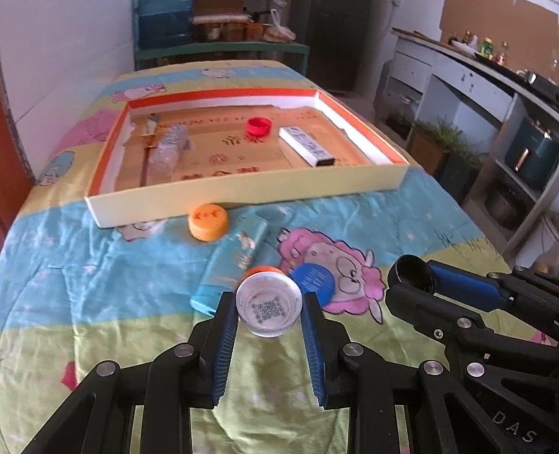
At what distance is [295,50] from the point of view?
3.481 ft

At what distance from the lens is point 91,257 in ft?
0.530

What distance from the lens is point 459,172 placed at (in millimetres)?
1081

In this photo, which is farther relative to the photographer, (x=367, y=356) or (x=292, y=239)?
(x=292, y=239)

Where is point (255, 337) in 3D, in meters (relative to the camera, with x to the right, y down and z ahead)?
(-0.013, 0.063, 0.142)

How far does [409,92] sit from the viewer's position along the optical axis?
4.386ft

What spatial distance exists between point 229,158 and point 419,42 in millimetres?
1436

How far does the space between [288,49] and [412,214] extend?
45.50 inches

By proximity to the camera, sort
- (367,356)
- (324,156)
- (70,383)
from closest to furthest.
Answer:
(367,356) → (70,383) → (324,156)

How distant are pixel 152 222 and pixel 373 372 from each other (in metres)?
0.186

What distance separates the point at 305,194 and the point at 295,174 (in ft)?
0.088

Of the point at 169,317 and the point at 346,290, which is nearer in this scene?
the point at 169,317

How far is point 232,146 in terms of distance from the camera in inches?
11.14

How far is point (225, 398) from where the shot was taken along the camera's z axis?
11.6cm

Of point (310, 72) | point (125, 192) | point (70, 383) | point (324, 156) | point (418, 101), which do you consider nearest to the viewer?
point (70, 383)

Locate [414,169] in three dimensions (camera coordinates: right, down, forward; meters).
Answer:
(0.176, -0.075, 0.309)

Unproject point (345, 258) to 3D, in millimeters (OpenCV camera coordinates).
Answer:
(50, 23, 193)

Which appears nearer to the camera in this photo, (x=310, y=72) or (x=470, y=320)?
(x=470, y=320)

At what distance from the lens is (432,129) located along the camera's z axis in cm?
123.1

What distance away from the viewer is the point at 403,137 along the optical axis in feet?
4.684

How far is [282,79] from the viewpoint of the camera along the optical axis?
540 mm

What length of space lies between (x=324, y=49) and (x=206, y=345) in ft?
7.954

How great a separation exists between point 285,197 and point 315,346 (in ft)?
0.509
